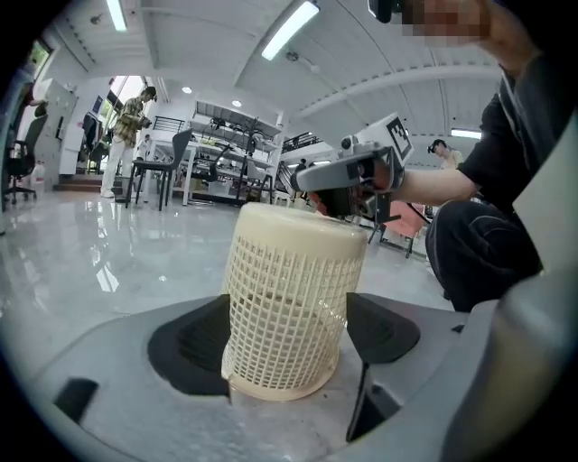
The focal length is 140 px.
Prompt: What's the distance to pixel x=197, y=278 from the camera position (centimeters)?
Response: 35.8

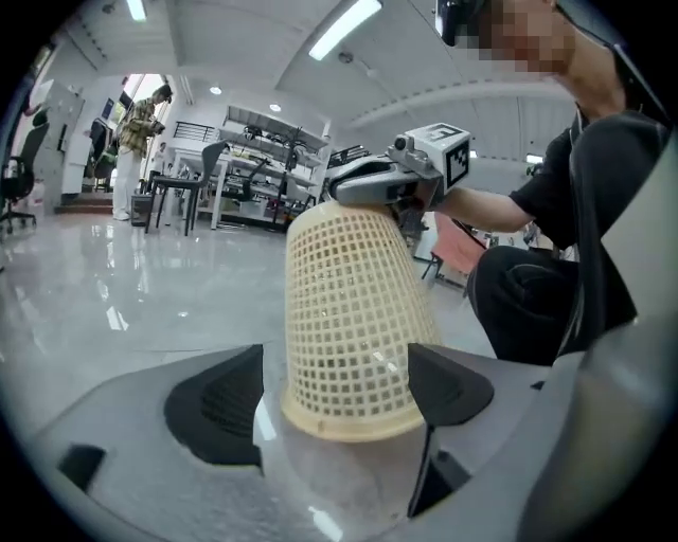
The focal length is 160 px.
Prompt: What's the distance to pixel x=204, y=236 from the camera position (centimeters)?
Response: 110.5

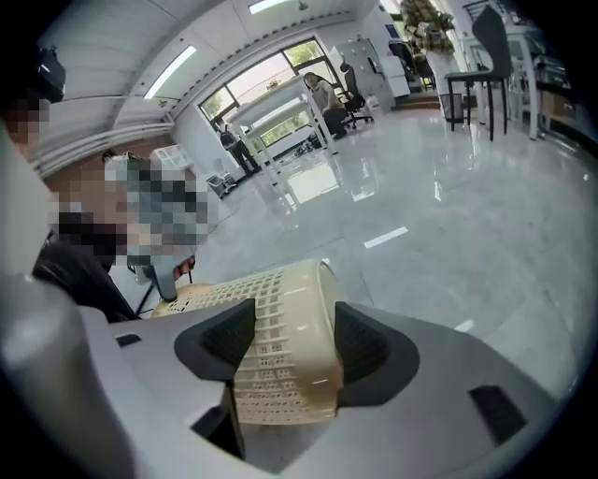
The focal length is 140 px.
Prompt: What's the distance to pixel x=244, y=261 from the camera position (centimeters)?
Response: 65.5

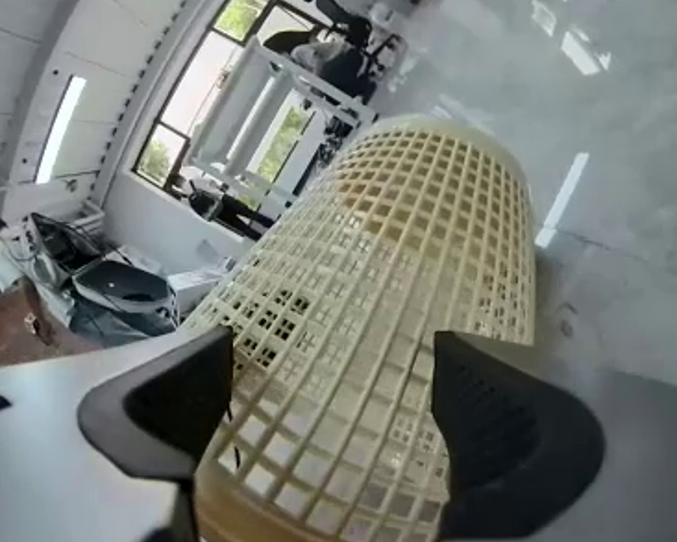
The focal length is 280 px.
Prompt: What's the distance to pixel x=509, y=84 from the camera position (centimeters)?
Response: 37.5

